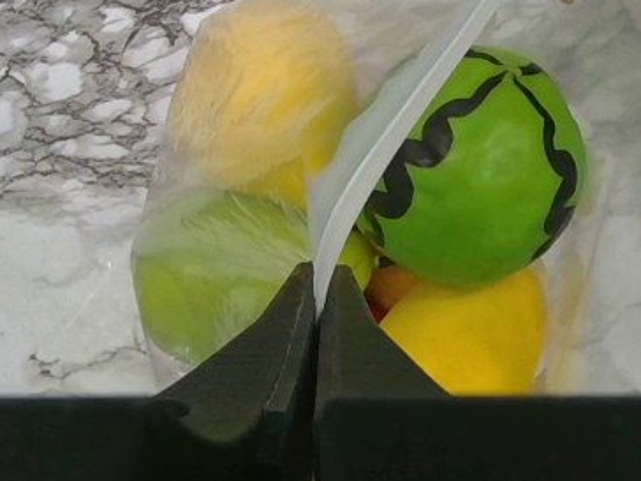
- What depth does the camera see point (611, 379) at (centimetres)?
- roughly 34.3 centimetres
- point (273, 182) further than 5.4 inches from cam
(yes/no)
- yes
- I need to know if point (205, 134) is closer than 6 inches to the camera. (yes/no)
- no
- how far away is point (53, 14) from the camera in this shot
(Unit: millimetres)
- roughly 379 millimetres
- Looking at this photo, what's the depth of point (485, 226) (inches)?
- roughly 8.1 inches
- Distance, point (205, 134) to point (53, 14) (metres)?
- roughly 0.195 metres
